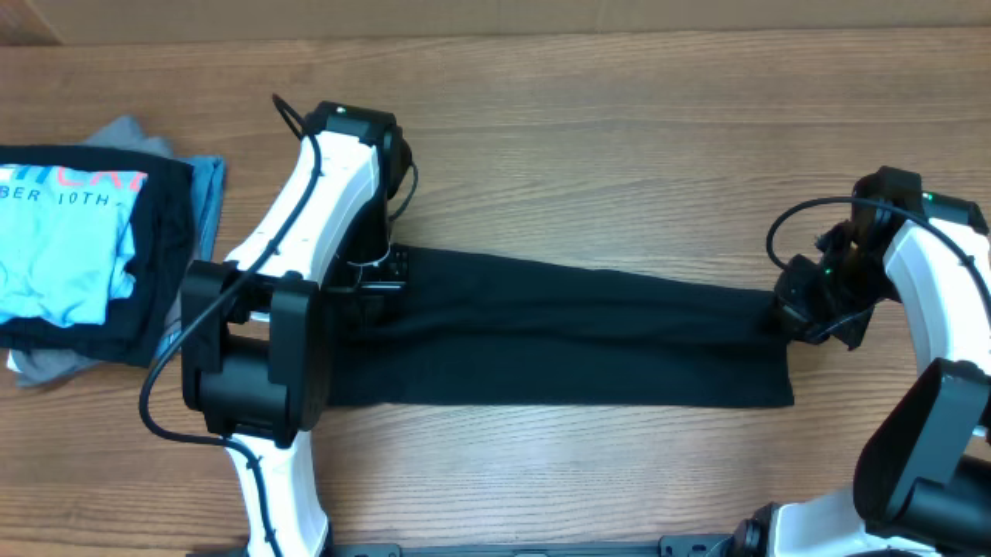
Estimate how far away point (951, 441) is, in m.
0.438
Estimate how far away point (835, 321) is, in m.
0.734
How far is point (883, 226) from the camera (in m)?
0.611
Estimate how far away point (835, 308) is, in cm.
71.7
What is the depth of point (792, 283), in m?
0.757
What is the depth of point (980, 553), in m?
0.459
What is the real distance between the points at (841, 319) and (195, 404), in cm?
61.6
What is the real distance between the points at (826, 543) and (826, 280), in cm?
26.4
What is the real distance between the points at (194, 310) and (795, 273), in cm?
60.0
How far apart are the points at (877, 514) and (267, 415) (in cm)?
42.5
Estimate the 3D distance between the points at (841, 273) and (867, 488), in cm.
26.8
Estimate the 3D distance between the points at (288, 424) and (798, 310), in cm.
52.7
